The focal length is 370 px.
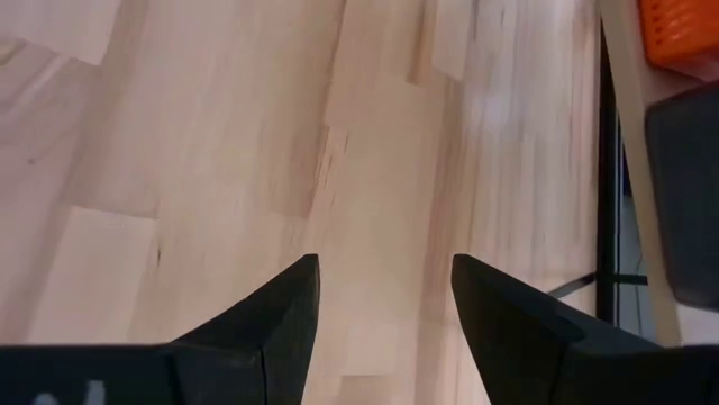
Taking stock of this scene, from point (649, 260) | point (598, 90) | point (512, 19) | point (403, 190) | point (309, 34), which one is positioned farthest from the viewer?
point (598, 90)

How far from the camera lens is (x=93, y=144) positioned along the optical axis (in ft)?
0.646

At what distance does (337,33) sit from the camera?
0.932 feet

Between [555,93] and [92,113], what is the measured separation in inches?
18.02

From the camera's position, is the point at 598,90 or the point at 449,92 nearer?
the point at 449,92

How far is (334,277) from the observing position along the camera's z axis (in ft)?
0.866

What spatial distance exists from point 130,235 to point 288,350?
17.4 centimetres

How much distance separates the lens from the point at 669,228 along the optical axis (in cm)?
20.8

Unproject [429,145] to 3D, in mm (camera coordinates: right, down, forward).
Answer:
(63, -54, 323)

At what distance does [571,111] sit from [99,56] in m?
0.480

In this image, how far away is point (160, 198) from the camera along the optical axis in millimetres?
211

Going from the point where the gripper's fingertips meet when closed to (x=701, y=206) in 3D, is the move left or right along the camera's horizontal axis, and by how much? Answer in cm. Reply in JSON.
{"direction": "right", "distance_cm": 17.3}

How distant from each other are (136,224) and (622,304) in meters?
0.512

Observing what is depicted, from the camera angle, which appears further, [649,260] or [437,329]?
[437,329]

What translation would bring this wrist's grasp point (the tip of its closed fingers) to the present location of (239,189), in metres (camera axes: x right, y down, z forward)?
(-0.087, -0.029, 0.126)

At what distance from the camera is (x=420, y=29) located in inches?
13.00

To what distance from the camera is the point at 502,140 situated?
0.376m

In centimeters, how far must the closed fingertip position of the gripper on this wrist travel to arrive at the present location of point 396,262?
18.6

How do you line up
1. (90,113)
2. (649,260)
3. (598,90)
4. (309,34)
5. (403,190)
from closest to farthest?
(90,113)
(649,260)
(309,34)
(403,190)
(598,90)

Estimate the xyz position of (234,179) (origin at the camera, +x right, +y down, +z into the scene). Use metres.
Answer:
(-0.080, -0.017, 0.234)

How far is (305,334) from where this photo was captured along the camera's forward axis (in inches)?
3.35

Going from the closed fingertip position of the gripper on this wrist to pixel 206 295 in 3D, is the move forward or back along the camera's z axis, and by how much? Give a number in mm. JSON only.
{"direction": "forward", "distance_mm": 110}

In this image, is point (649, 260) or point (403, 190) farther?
point (403, 190)

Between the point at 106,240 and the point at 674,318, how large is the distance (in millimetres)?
331

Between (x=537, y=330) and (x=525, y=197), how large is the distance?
0.352 m

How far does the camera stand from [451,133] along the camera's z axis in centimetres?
33.8

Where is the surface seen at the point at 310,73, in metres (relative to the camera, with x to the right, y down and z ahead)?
(-0.036, -0.098, 0.269)
